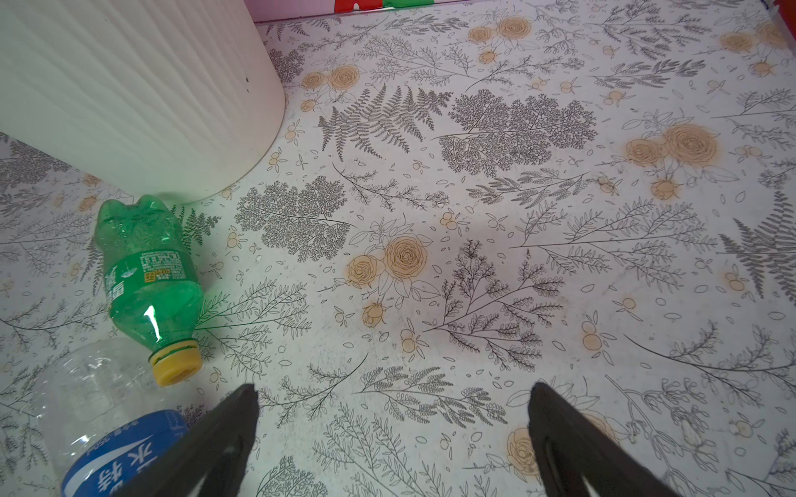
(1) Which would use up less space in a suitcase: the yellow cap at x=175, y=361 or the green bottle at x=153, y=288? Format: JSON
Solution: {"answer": "the yellow cap"}
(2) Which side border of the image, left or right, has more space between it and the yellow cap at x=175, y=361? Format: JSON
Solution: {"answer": "right"}
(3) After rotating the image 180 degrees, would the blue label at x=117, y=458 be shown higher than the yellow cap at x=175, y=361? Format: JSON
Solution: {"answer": "yes"}
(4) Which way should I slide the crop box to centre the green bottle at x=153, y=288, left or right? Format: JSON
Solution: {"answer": "left"}
